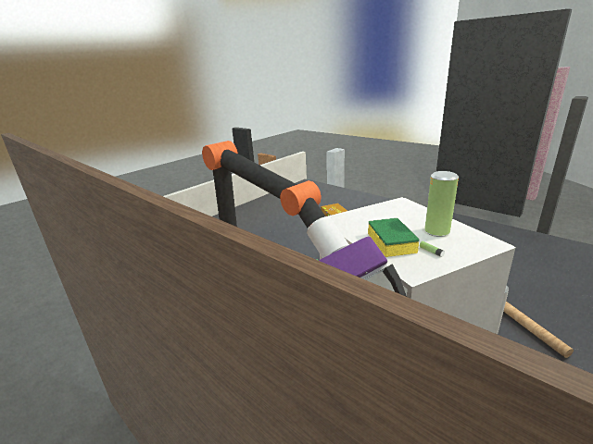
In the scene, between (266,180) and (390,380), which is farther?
(266,180)

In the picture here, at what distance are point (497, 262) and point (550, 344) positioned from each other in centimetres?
28.3

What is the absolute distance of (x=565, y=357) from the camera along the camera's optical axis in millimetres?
761

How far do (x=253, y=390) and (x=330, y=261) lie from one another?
0.845 feet

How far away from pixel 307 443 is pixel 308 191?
1.408ft

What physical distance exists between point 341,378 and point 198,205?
133.3cm

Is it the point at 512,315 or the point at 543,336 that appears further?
the point at 512,315

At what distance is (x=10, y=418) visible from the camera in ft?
4.683

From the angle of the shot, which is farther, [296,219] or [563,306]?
[296,219]

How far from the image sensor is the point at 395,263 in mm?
668

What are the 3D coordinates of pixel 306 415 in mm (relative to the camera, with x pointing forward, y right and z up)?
(342, 10, -191)

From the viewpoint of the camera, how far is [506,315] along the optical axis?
0.893 m

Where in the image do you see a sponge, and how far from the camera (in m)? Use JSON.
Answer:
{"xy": [393, 237], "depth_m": 0.694}

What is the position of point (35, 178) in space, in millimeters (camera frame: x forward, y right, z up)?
(862, -647, 109)

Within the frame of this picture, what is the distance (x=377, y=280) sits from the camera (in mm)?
1035

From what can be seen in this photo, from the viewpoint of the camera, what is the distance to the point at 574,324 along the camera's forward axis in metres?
0.854

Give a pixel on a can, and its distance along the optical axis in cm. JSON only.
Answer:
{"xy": [441, 203], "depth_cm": 71.6}

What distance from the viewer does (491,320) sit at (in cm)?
76.1

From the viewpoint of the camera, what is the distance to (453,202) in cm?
72.0
